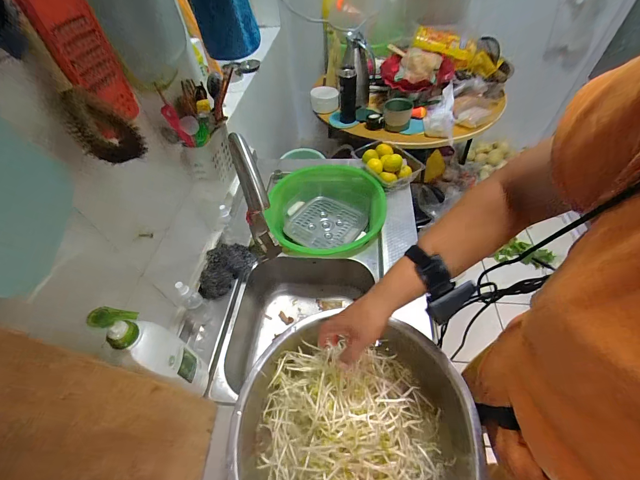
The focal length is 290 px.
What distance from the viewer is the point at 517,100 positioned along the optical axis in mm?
1365

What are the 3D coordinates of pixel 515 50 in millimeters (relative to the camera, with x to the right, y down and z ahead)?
(788, -766, 1166)

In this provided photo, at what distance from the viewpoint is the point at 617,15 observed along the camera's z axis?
121.4 centimetres

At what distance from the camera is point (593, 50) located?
1.297 m

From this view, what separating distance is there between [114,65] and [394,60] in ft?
2.890

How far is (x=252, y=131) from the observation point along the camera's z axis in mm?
1530

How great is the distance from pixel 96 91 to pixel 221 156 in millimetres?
290

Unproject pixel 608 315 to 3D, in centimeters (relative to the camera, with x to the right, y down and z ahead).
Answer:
(21.8, 5.7, 21.8)

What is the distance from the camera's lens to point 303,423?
48.7cm

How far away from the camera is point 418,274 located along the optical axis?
0.383m

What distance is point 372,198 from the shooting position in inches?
34.71

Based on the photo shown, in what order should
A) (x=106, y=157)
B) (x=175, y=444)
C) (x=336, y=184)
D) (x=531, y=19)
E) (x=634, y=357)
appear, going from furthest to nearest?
(x=531, y=19)
(x=336, y=184)
(x=175, y=444)
(x=106, y=157)
(x=634, y=357)

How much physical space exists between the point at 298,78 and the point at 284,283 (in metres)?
0.936

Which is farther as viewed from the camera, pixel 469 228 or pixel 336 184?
pixel 336 184

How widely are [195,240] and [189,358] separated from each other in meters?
0.325

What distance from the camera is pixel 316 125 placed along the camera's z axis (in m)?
1.632

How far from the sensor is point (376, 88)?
3.560 feet

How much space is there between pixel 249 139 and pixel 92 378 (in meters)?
1.408

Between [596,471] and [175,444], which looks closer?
[596,471]

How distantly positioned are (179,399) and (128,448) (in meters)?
0.094

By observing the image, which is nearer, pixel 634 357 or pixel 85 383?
pixel 634 357

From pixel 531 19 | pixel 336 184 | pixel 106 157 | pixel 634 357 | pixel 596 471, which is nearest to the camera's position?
pixel 634 357

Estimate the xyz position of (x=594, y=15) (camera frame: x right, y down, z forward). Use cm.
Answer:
(111.4, -91.0, 116.9)
